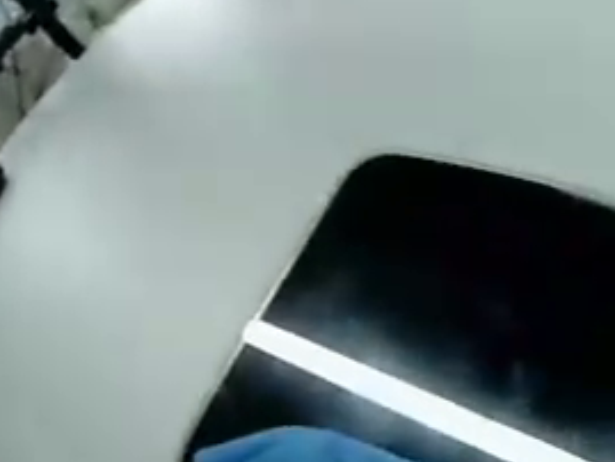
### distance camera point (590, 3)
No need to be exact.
Around 24 cm.

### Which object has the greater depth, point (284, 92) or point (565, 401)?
I'd go with point (284, 92).

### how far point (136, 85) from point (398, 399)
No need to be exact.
37 cm

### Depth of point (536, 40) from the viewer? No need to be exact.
23 cm, roughly.

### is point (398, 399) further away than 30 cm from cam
no

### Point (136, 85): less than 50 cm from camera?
yes

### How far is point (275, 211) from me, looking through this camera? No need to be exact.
Looks like 22 cm.

